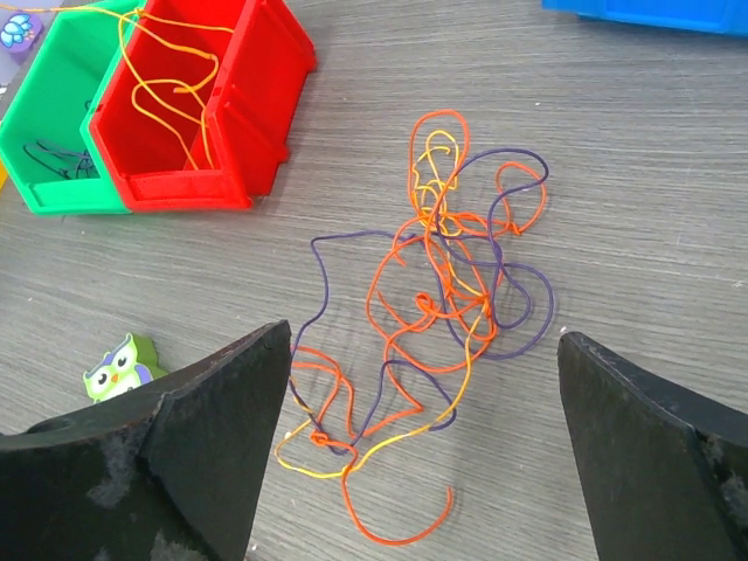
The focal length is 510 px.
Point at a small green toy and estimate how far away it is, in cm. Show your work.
Location: (127, 368)
Edge pixels: (84, 382), (154, 351)
Apparent size = sqrt((154 - 84)**2 + (382 - 351)**2) = 77 px
Real size ~ 5.3 cm
Depth = focal length * real size / apparent size = 510 * 5.3 / 77 = 35.1 cm
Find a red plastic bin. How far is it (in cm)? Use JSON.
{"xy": [265, 55], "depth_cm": 36.4}
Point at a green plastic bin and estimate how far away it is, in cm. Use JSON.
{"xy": [69, 75], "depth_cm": 45.3}
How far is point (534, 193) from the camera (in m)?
0.305
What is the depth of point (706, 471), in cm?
7.0
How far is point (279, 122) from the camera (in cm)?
38.6
